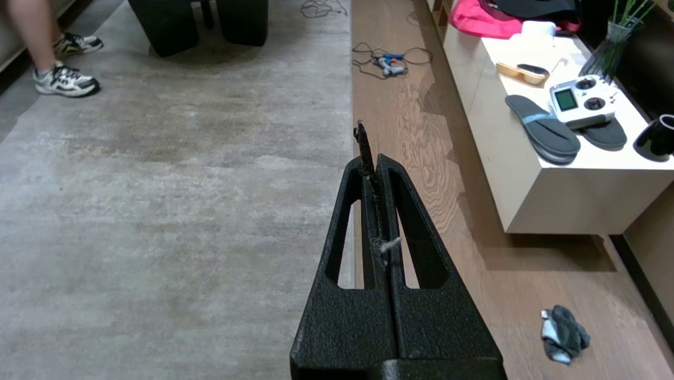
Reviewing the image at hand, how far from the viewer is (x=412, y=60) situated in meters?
2.09

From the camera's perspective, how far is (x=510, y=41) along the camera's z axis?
135.2 cm

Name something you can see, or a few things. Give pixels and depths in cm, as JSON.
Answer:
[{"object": "cloth", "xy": [564, 333], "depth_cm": 108.8}]

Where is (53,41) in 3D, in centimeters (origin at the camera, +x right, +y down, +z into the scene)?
(-134.3, -70.1, 185.7)

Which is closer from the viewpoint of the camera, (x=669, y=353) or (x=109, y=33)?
(x=669, y=353)

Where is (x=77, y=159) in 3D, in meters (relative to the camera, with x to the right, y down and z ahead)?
(-1.021, -0.118, 1.546)

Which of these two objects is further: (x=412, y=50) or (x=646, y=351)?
(x=412, y=50)

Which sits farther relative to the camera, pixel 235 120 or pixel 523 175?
pixel 235 120

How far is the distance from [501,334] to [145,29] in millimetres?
1987

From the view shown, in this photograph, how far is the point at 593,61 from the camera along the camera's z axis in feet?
3.97

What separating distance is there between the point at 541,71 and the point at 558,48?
250 millimetres

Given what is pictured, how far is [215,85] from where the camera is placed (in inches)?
74.39

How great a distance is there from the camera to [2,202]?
4.594 ft

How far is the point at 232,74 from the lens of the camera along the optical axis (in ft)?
6.41

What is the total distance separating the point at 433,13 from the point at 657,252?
173.4 cm

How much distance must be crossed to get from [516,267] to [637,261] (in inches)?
14.77

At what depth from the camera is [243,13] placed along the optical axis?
2.00 metres

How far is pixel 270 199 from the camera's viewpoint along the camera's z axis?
143.6 centimetres
